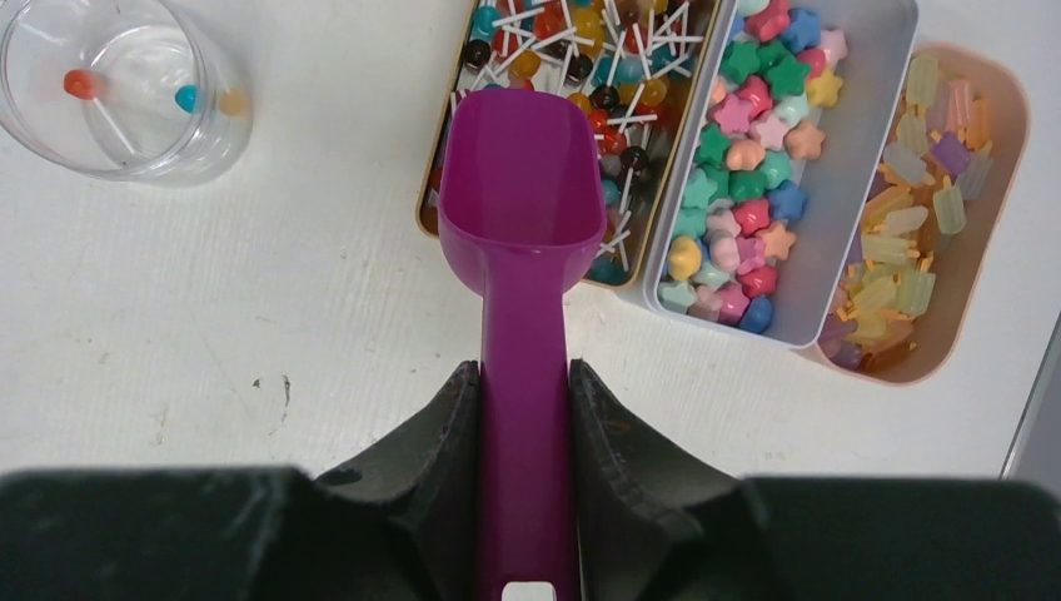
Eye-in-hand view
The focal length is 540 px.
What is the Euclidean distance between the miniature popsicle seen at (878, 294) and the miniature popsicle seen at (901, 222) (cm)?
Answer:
4.4cm.
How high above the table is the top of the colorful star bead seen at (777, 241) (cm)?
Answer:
1.9cm.
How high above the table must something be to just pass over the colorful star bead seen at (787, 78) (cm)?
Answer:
3.1cm.
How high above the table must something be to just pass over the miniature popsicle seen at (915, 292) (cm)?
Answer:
3.0cm.
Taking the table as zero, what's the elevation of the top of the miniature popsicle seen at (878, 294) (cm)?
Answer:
3.1cm.
